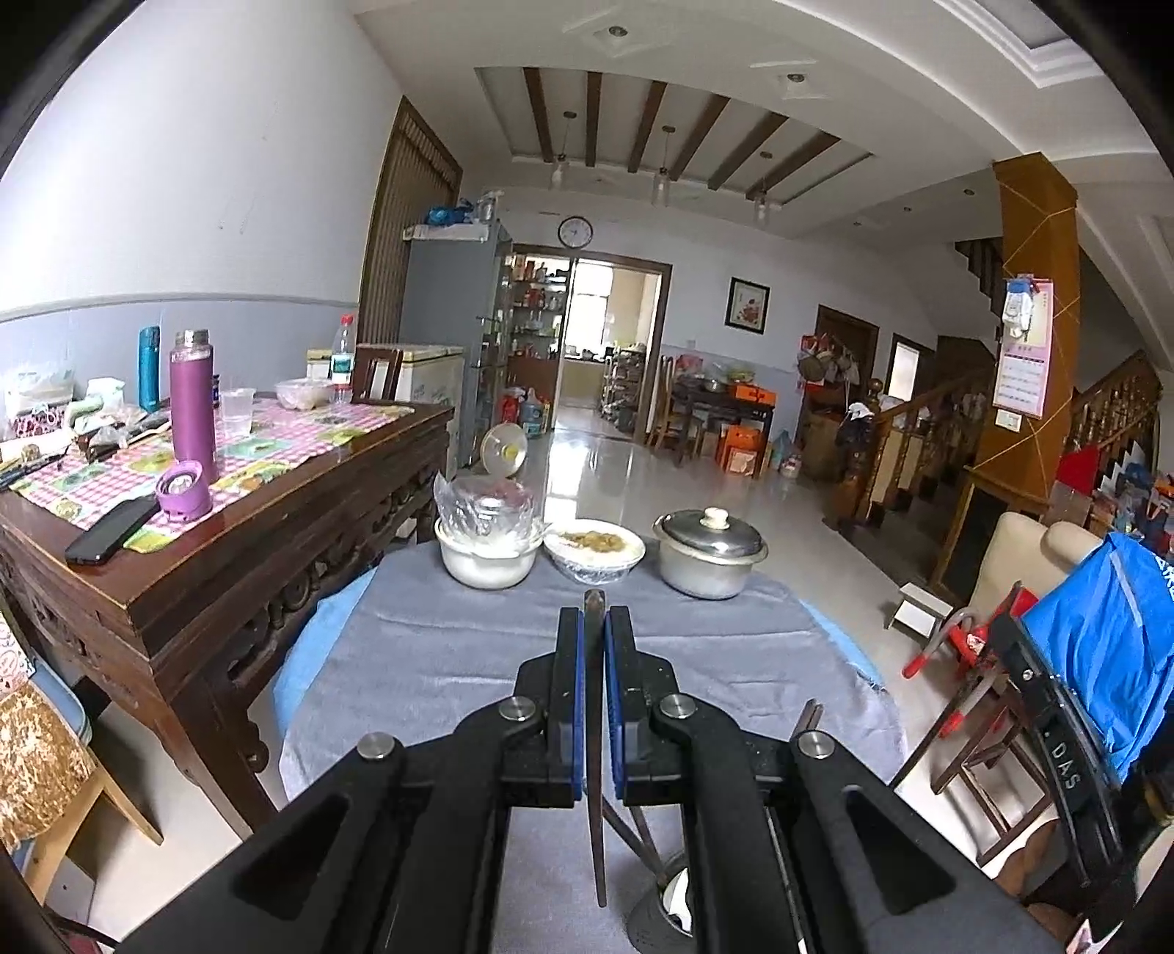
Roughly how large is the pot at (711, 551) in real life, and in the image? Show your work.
Physical span: about 16.3 cm
Opposite edges: (707, 508), (716, 599)
Span in the image = sqrt((716 - 707)^2 + (599 - 508)^2) = 91 px
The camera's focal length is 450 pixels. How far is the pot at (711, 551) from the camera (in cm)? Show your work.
Depth = focal length * physical span / span in the image = 450 * 16.3 / 91 = 80.6 cm
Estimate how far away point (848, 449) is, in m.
3.004
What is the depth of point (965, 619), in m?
1.326
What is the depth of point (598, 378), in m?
5.047
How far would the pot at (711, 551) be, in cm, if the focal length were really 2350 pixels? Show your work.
Depth = focal length * physical span / span in the image = 2350 * 16.3 / 91 = 420.9 cm
